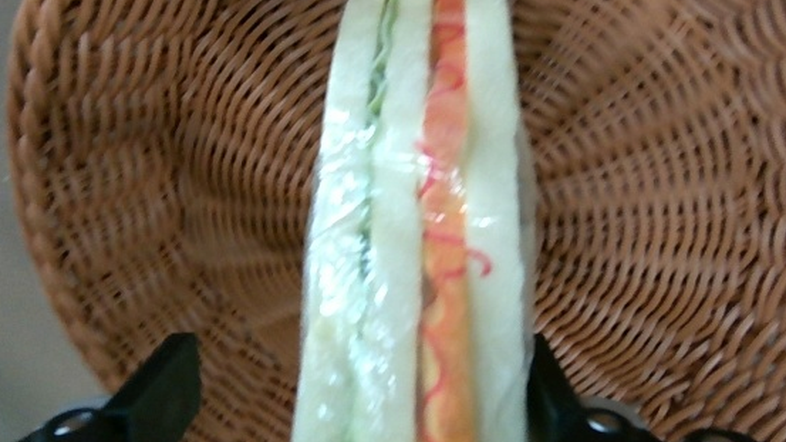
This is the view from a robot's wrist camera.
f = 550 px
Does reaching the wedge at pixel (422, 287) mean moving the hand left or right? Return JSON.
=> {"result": "right"}
